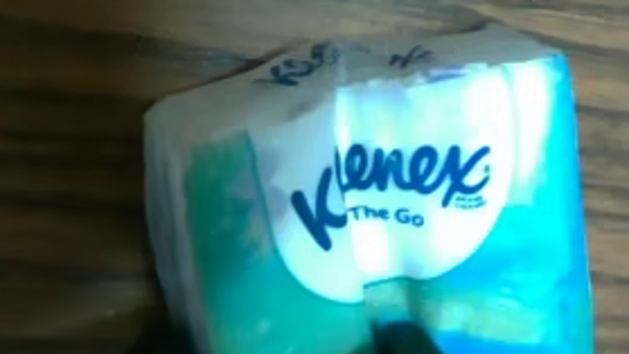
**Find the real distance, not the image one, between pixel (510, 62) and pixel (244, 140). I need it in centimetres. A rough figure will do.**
3 centimetres

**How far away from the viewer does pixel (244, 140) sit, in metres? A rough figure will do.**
0.08 metres

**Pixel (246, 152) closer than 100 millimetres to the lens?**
Yes

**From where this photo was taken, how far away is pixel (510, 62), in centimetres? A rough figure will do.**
8 centimetres

